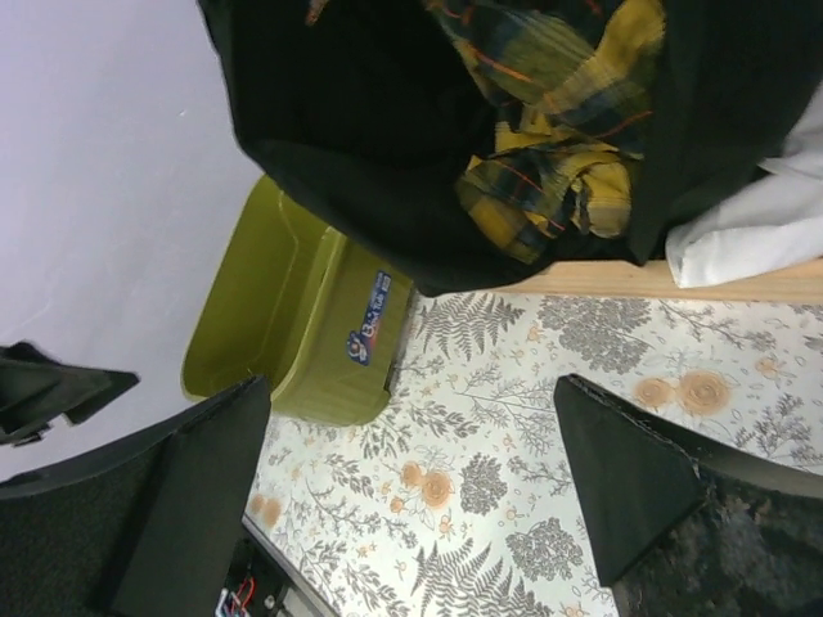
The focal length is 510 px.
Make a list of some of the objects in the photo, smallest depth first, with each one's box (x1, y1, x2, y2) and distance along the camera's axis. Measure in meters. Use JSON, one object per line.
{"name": "yellow plaid shirt", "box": [428, 0, 665, 264], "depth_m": 0.251}
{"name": "white cloth", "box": [666, 85, 823, 288], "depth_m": 0.363}
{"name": "black jacket", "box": [199, 0, 823, 296], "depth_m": 0.413}
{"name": "green plastic bin", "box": [181, 177, 412, 425], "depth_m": 0.860}

